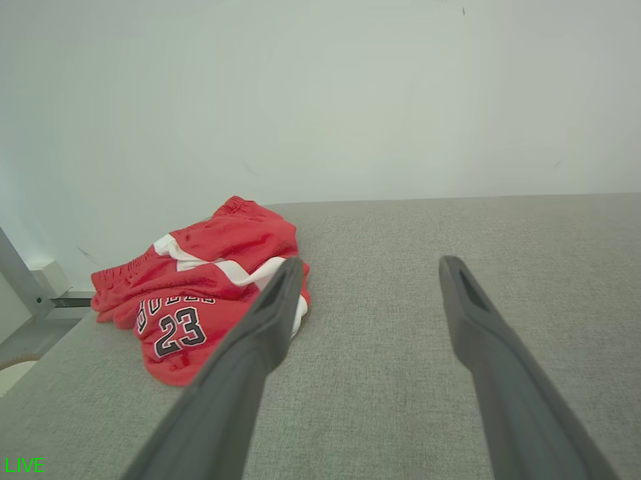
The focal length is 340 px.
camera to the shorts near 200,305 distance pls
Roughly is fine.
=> roughly 26 centimetres
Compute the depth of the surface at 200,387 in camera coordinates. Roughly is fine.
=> roughly 7 centimetres
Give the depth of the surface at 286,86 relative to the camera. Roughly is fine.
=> roughly 59 centimetres
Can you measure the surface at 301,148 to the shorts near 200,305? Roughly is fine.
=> roughly 43 centimetres
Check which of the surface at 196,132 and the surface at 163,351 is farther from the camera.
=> the surface at 196,132
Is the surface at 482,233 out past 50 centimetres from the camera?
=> no
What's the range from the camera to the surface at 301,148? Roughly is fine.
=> roughly 63 centimetres
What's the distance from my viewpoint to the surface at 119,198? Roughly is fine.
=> roughly 76 centimetres
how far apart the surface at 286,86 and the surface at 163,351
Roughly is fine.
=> roughly 49 centimetres
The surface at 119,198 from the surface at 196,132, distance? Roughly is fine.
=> roughly 24 centimetres
